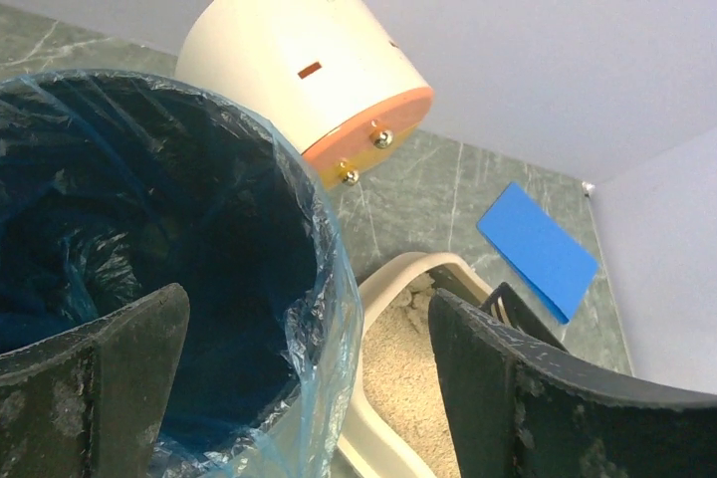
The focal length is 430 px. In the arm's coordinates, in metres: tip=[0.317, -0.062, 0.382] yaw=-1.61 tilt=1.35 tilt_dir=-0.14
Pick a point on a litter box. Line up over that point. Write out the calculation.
Litter box: at (379, 455)
Where the gripper would land: (173, 391)
Error right in the image ~ 0.205 m
Error up in the image ~ -0.058 m
Image right, in the arm's axes = (cos(yaw), sin(yaw)) = (cos(-1.61), sin(-1.61)) = (-0.039, -0.999)
Image up, in the arm's axes = (-sin(yaw), cos(yaw)) = (0.999, -0.039)
Move = error right * image right + error up * image up = 0.205 * (-0.039, -0.999) + (-0.058) * (0.999, -0.039) = (-0.066, -0.203) m
Goal = tip + move = (0.317, -0.062) + (-0.066, -0.203) = (0.251, -0.265) m
Length of the move = sqrt((-0.066)**2 + (-0.203)**2) = 0.213 m
Lined up already (within 0.02 m)? 0.213 >= 0.02, so no
